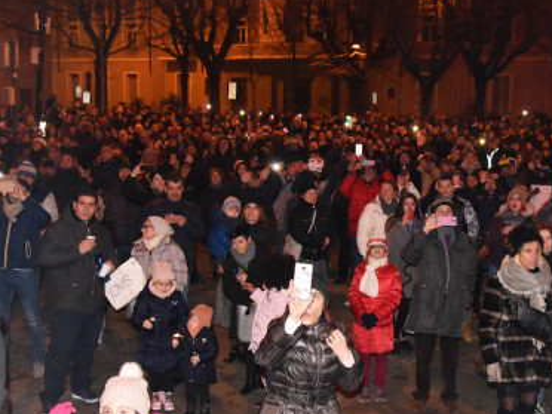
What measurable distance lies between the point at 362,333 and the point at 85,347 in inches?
93.2

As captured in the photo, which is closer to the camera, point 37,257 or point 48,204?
point 37,257

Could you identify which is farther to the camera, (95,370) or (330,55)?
(330,55)

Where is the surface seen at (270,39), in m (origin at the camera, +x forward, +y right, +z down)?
(57.28, -0.32, -10.62)

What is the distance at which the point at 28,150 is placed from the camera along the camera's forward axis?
628 inches

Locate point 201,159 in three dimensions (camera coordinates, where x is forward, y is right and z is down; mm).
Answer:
(15638, -1294, -820)

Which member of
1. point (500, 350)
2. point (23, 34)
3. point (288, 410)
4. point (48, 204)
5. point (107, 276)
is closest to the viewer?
point (288, 410)

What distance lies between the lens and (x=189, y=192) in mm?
13146

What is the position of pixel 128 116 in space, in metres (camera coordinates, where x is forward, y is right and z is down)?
(32.24, -5.24, -3.21)

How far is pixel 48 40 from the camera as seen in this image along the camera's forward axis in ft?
192

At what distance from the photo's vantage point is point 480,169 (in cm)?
1316

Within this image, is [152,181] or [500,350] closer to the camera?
[500,350]

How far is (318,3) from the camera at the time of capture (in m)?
45.9

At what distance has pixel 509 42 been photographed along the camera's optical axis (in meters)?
49.3

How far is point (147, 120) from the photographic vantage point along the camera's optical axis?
97.8 ft

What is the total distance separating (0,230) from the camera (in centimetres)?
823

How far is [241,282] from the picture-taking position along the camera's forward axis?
26.5 feet

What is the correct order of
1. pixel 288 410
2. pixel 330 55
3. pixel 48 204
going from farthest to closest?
pixel 330 55
pixel 48 204
pixel 288 410

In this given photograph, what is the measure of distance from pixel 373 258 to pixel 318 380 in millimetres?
3433

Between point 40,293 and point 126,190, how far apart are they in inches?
78.5

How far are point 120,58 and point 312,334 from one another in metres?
62.8

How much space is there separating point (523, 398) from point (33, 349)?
4.69 m

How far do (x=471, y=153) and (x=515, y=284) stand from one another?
9.64 metres
